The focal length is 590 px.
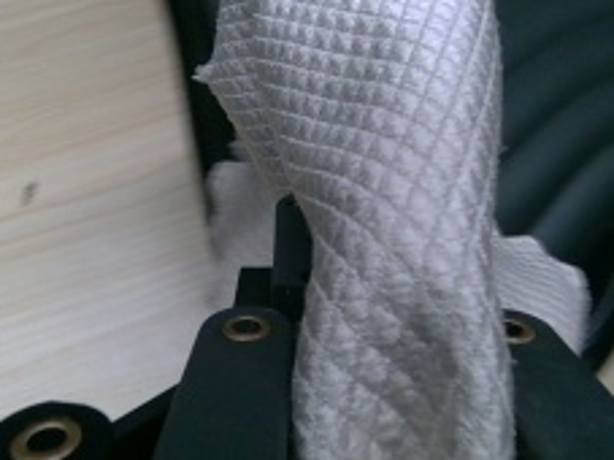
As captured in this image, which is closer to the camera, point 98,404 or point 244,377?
point 244,377

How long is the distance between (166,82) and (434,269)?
309 millimetres

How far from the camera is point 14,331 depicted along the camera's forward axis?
26.8cm

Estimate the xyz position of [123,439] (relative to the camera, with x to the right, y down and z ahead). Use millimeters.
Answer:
(-21, 23, 66)

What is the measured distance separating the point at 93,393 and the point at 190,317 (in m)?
0.053

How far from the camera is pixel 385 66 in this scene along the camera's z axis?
0.081 metres

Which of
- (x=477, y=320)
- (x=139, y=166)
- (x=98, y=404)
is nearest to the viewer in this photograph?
(x=477, y=320)

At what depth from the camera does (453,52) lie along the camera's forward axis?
3.17 inches

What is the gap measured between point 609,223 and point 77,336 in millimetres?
221

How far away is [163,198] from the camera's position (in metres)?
0.306

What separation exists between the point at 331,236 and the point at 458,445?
2.9cm

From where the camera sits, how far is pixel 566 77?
189 millimetres

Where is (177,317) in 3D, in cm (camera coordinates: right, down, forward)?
(-6.0, 4.1, 27.4)

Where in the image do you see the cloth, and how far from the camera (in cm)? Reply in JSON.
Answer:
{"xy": [371, 155], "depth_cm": 7.7}

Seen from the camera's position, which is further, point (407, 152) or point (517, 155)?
point (517, 155)

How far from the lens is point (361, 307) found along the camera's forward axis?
0.237 feet

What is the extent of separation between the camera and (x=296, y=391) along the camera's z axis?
7.1 centimetres

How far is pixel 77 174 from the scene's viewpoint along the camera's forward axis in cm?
31.2
